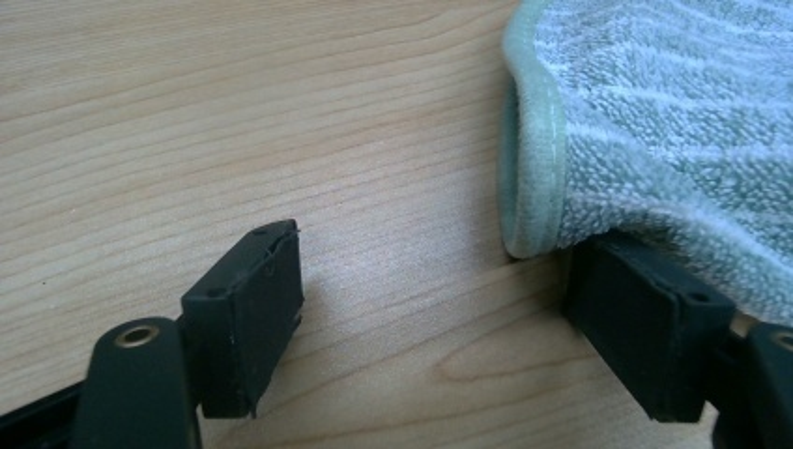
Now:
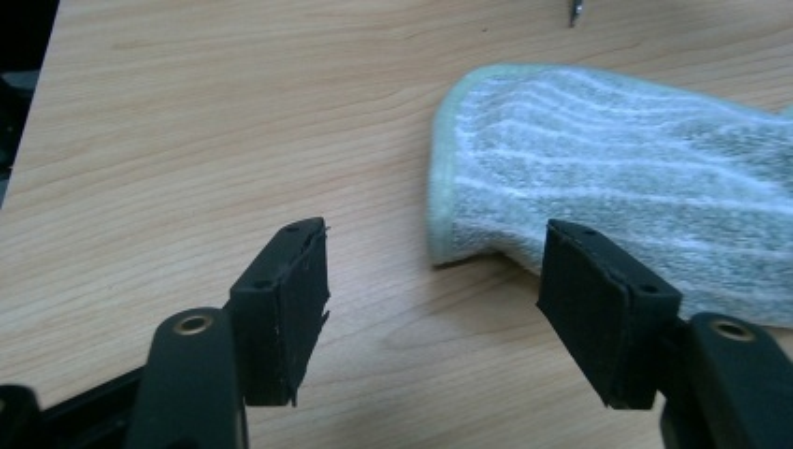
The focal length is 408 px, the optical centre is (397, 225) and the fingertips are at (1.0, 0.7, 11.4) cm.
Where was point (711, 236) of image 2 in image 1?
out of view
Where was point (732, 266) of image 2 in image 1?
out of view
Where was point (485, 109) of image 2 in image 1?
[576, 31]
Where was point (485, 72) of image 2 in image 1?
out of view
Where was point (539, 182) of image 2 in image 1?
[679, 137]
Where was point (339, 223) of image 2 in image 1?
[366, 193]
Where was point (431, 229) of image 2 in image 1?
[530, 209]
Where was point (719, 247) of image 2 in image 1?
out of view
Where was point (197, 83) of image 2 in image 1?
[172, 1]
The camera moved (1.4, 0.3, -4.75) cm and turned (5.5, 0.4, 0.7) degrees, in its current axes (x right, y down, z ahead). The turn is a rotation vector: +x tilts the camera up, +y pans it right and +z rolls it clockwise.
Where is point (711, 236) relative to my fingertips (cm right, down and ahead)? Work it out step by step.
Same point in image 1: out of view, so can't triangulate
Depth by eye ≈ 12.8 cm
Right of the camera ≈ 10.0 cm
Down from the camera ≈ 0.3 cm
From the fingertips = (right, down, depth) − fingertips = (10.0, 0.3, 12.8) − (1.0, 0.7, 11.4) = (9.0, -0.4, 1.4) cm
Between the fingers? no
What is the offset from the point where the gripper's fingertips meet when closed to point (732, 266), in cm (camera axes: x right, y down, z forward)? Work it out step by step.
Same point in image 1: out of view, so can't triangulate
Depth by eye ≈ 12.6 cm
Right of the camera ≈ 10.5 cm
Down from the camera ≈ 1.3 cm
From the fingertips = (right, down, depth) − fingertips = (10.5, 1.3, 12.6) − (1.0, 0.7, 11.4) = (9.5, 0.6, 1.2) cm
Between the fingers? no
